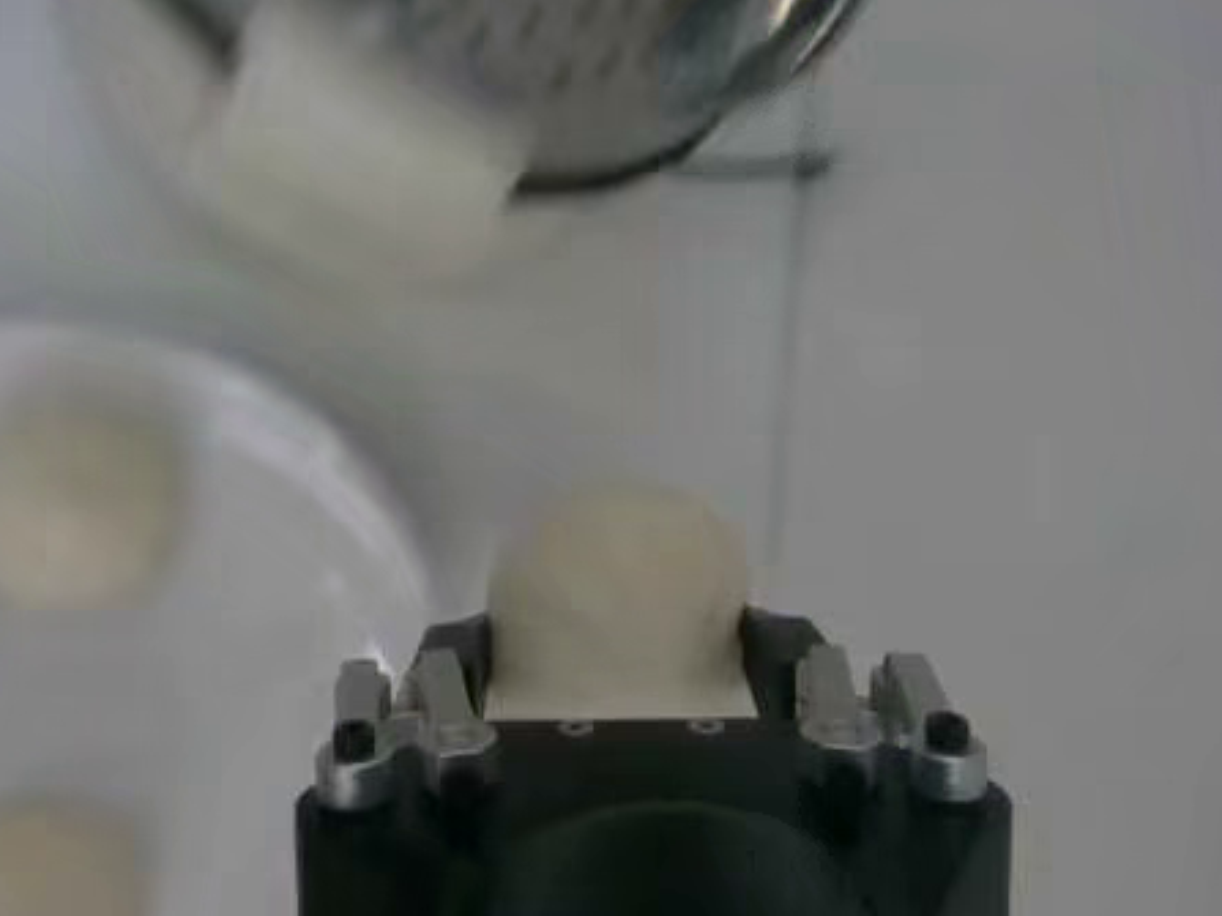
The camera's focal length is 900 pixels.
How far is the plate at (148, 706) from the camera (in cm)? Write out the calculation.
True size ≈ 18.9 cm
Edge pixels: (62, 326), (62, 797)
Apparent size = 797 - 326 = 471 px
Depth = focal length * true size / apparent size = 900 * 18.9 / 471 = 36.1 cm
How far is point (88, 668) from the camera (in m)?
0.370
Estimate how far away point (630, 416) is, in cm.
51.8
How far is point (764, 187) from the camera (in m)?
0.586
